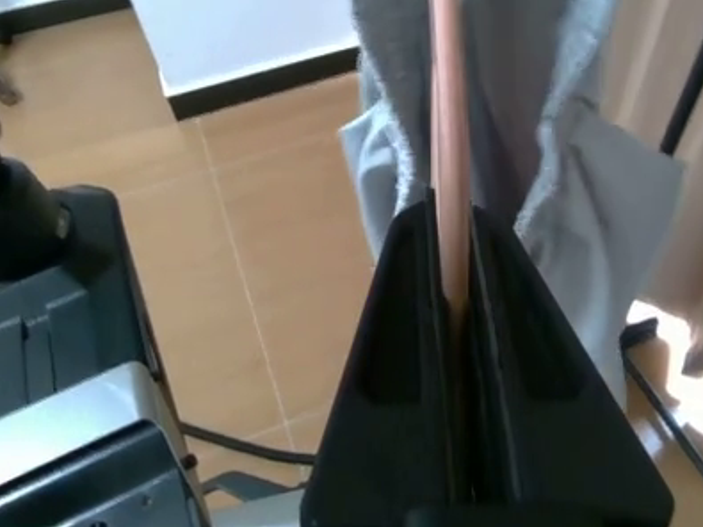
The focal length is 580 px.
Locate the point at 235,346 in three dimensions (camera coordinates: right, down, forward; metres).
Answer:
(-0.265, 0.192, 1.374)

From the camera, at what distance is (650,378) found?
1.087 metres

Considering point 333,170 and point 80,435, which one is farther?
point 333,170

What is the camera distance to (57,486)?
1.311 ft

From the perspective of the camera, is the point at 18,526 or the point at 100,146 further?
the point at 100,146

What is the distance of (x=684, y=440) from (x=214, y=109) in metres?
1.620

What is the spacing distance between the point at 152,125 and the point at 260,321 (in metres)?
0.899

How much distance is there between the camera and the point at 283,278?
57.83 inches

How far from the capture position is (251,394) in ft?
4.242

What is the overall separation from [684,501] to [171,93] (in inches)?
70.11

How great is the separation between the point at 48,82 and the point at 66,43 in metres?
0.243

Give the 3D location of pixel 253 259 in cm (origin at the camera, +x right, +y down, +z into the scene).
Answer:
(-24.9, -1.3, 152.3)

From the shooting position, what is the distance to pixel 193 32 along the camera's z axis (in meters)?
1.800

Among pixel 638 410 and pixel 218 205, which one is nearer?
pixel 638 410

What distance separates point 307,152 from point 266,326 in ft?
1.929

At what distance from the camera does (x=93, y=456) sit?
406 millimetres

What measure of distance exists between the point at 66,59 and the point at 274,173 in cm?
114.1

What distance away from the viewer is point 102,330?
0.463 m

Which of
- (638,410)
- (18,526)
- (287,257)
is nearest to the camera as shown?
(18,526)

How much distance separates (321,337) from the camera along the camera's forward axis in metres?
1.344

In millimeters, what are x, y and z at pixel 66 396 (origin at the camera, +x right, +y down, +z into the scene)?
(-200, 94, 428)

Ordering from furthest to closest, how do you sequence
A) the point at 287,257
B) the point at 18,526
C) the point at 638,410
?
the point at 287,257 > the point at 638,410 > the point at 18,526

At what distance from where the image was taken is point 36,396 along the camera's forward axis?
0.433m
